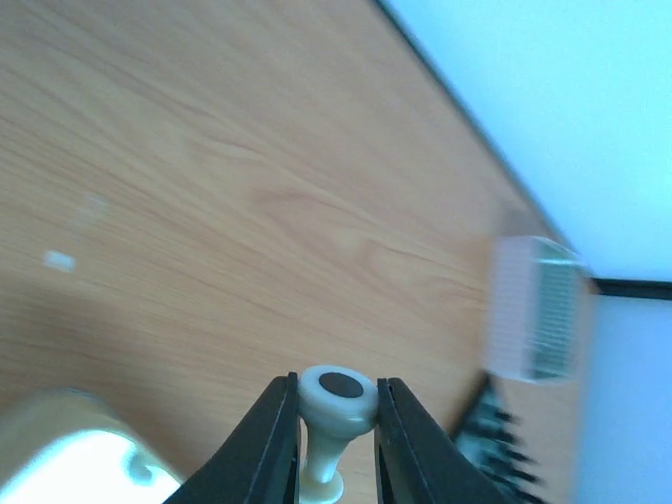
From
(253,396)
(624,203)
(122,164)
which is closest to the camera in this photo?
(122,164)

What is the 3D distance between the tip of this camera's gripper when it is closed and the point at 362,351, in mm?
248

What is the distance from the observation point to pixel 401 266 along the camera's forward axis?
37.5 centimetres

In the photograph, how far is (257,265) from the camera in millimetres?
266

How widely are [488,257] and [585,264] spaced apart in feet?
1.551

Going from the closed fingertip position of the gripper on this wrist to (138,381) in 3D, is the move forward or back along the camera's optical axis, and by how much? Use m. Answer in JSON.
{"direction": "forward", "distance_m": 0.119}

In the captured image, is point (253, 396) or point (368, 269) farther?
point (368, 269)

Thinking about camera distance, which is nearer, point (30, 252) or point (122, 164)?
point (30, 252)

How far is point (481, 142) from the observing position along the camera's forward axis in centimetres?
48.5

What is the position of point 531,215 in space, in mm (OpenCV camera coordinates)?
(291, -55, 597)

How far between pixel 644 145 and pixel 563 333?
0.269 metres

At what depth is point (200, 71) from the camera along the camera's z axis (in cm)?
23.8

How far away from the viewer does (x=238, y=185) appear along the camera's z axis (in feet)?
0.841

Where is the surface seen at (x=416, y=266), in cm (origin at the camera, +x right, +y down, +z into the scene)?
(7.9, 1.2, 39.1)

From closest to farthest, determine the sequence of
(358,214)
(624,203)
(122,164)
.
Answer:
(122,164), (358,214), (624,203)

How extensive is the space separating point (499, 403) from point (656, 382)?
515 millimetres

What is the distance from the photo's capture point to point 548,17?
36.5cm

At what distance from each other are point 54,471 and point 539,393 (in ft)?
2.068

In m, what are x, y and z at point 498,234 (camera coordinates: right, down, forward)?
(0.209, -0.023, 0.517)

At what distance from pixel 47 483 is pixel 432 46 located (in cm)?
47.3

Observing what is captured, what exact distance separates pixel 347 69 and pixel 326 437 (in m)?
0.300

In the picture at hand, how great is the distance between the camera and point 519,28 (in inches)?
15.11

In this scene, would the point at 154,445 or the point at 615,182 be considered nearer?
the point at 154,445

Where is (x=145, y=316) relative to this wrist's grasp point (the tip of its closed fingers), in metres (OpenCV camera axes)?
(-0.101, -0.001, 0.122)

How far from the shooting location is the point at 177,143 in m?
0.229

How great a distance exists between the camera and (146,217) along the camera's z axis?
0.217 m

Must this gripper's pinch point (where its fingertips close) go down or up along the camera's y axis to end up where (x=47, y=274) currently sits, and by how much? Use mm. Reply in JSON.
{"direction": "up", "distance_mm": 25}
